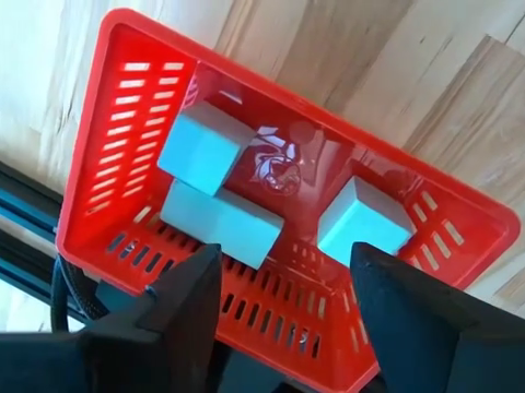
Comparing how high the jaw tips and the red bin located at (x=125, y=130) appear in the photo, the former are lower.
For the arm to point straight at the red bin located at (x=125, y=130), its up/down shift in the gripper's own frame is 31 mm up.
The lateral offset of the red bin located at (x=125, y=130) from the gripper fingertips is 68 mm left.
